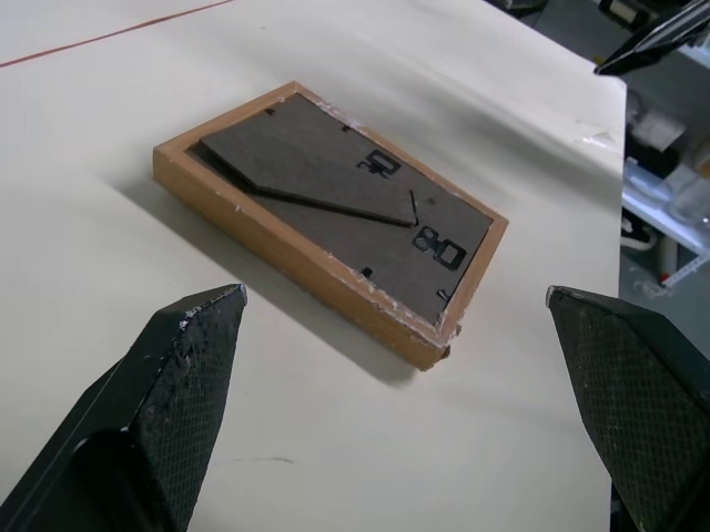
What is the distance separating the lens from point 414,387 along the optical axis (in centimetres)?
20.2

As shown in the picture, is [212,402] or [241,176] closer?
[212,402]

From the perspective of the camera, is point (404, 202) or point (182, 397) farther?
point (404, 202)

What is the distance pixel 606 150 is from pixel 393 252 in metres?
0.363

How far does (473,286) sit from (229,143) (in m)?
0.137

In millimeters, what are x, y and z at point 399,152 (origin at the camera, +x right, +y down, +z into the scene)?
(27, -71, 270)

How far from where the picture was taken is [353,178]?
0.765 ft

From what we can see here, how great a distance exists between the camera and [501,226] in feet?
0.847

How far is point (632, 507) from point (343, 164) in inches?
7.95

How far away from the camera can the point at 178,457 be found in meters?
0.066

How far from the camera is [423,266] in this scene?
0.213m

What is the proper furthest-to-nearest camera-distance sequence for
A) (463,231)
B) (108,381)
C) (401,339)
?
(463,231), (401,339), (108,381)

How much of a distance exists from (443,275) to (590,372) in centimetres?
13.1

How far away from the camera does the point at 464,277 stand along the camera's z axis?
218mm

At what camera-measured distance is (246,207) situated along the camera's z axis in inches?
7.64

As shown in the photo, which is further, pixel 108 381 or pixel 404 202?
pixel 404 202

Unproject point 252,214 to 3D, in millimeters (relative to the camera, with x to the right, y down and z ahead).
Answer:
(-46, -23, 193)

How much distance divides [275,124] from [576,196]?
261 millimetres

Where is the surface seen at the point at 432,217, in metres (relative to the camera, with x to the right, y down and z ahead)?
(0.042, -0.027, 0.241)

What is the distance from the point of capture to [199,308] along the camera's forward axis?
0.077m

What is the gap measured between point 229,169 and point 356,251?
0.071 m

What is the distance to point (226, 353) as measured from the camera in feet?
0.294

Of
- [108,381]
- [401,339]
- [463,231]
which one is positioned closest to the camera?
[108,381]
